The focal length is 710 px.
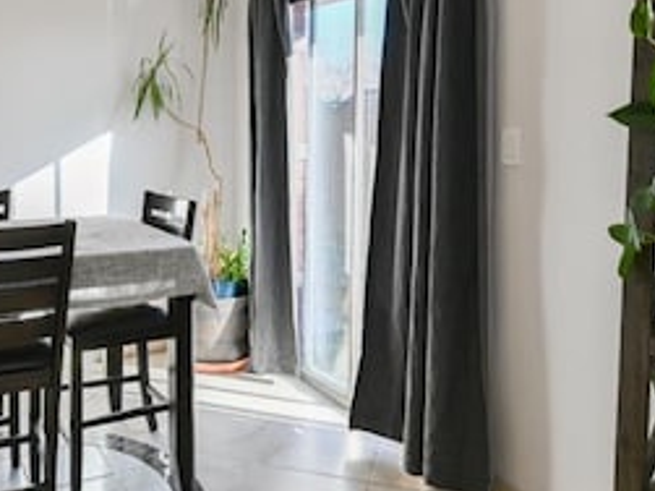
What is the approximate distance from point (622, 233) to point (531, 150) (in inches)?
32.4

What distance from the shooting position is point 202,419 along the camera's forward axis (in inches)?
128

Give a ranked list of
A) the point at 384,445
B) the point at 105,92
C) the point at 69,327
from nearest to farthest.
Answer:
the point at 69,327 → the point at 384,445 → the point at 105,92

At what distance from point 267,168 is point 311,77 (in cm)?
52

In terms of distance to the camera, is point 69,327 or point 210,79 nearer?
point 69,327

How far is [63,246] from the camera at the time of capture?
75.3 inches

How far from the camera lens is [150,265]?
2228 millimetres

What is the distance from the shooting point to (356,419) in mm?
2955

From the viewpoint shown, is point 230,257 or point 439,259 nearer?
point 439,259

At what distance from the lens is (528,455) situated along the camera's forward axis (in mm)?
2526

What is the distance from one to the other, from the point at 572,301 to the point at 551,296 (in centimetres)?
8

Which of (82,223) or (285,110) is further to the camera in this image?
(285,110)

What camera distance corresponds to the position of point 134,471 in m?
2.72

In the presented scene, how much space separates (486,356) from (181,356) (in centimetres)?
105

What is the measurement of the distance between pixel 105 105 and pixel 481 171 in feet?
7.14

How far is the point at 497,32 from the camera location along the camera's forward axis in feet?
7.92

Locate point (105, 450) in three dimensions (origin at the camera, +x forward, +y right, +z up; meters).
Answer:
(2.86, -0.91, -0.82)

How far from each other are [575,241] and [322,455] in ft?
4.41

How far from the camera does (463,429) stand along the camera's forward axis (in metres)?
2.58

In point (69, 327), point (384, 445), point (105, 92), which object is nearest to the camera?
point (69, 327)

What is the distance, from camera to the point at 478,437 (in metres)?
2.58

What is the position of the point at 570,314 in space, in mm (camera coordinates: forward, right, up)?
(2310, 715, -196)

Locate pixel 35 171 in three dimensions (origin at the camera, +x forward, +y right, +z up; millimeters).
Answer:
(3540, -1549, 393)
